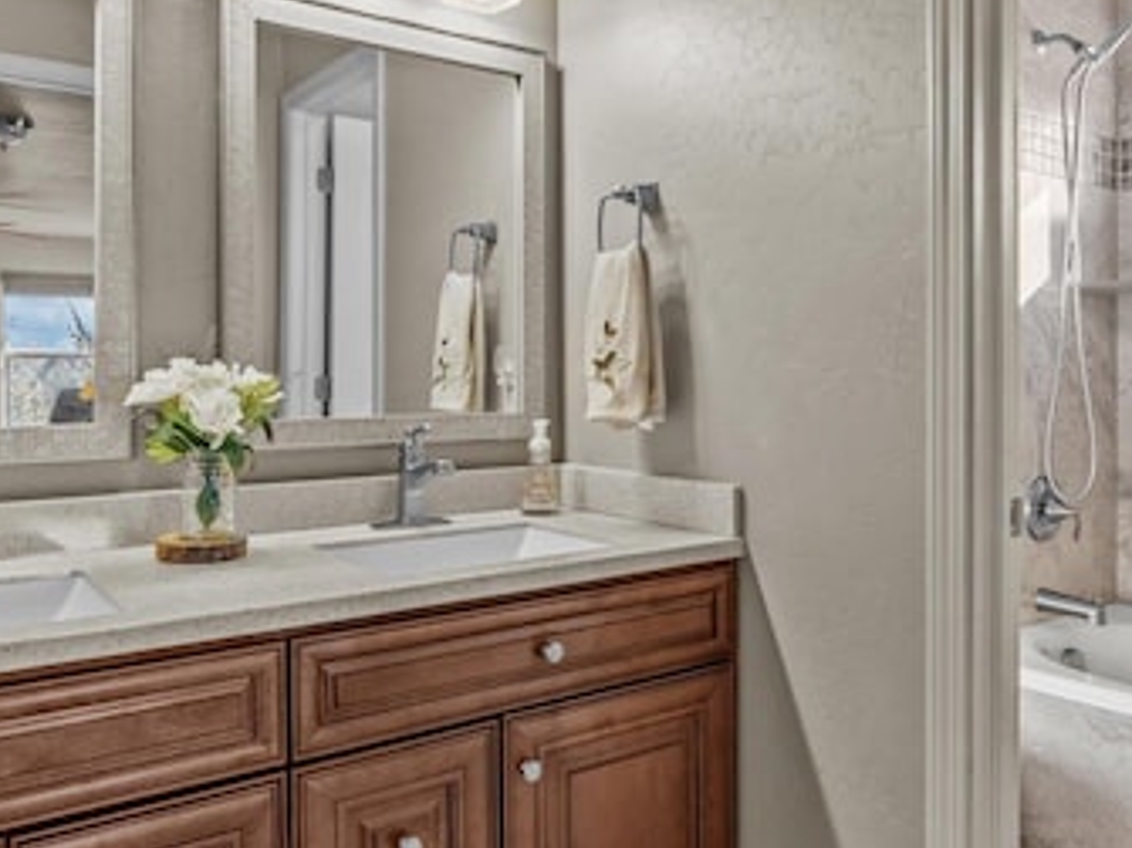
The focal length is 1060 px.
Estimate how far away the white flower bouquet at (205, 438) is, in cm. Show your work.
Edges: (207, 360), (207, 530)
Real size ≈ 27.6 cm
Size in pixels = 530 - 360 = 170 px
Distance = focal length · real size / size in pixels = 1060 · 27.6 / 170 = 172.1 cm
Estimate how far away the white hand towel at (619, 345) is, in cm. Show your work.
Edges: (633, 239), (640, 430)
Real size ≈ 36.5 cm
Size in pixels = √((640 - 633)² + (430 - 239)²) = 191 px
Distance = focal length · real size / size in pixels = 1060 · 36.5 / 191 = 202.6 cm
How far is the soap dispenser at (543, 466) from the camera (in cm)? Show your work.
Edges: (540, 417), (540, 515)
Real size ≈ 20.5 cm
Size in pixels = 515 - 417 = 98 px
Distance = focal length · real size / size in pixels = 1060 · 20.5 / 98 = 221.7 cm
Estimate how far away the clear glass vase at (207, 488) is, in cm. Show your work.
Edges: (210, 451), (210, 534)
Real size ≈ 13.8 cm
Size in pixels = 534 - 451 = 83 px
Distance = focal length · real size / size in pixels = 1060 · 13.8 / 83 = 176.2 cm
